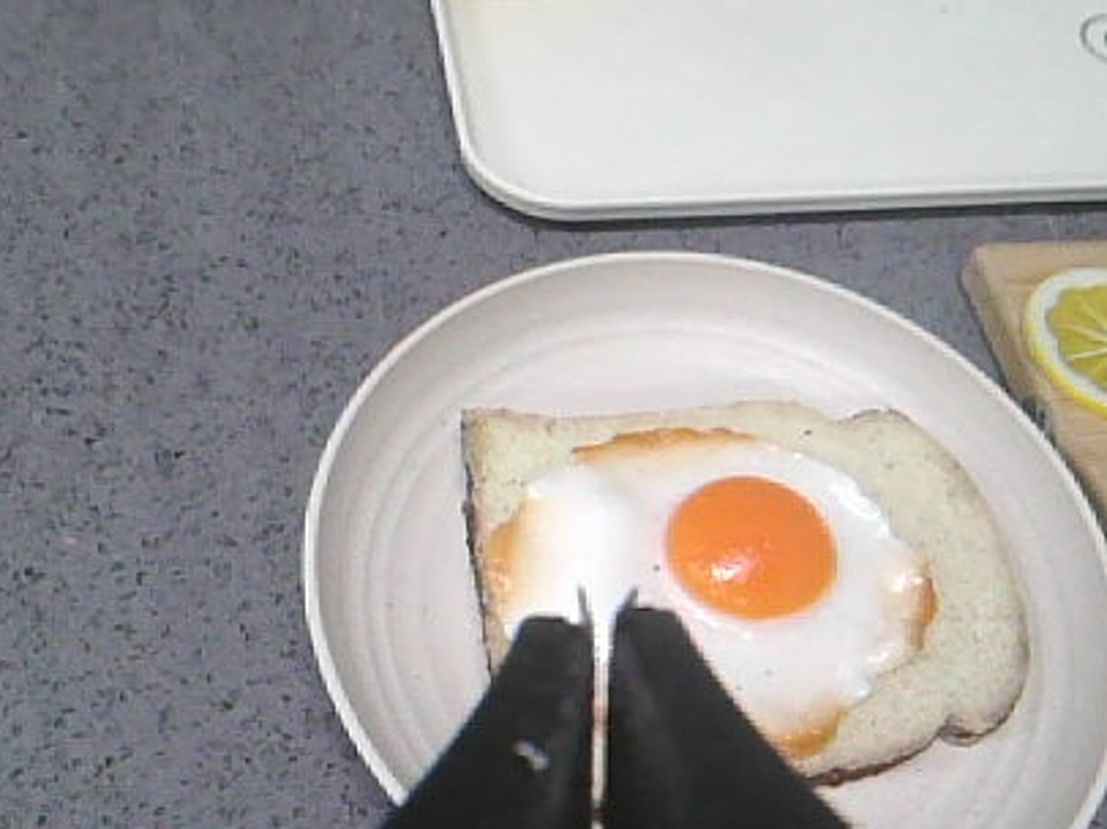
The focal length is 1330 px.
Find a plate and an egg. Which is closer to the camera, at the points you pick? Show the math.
Plate: pixel (603, 334), depth ~ 38.5 cm
Egg: pixel (723, 530), depth ~ 32.5 cm
Compare the depths: 32.5 < 38.5
Answer: egg
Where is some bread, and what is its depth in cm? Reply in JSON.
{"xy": [955, 688], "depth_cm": 31.9}
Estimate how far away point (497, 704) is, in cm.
10.1
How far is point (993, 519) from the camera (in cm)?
35.7
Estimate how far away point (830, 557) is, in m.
0.326
